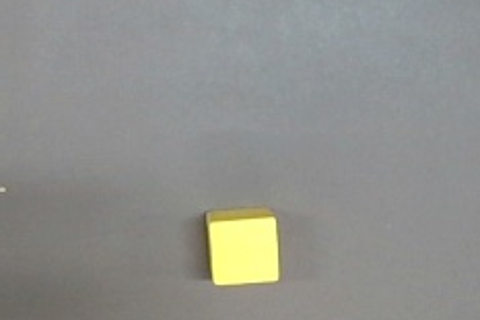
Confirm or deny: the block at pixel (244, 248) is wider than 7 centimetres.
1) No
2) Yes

1

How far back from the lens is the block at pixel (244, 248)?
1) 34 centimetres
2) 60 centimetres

2

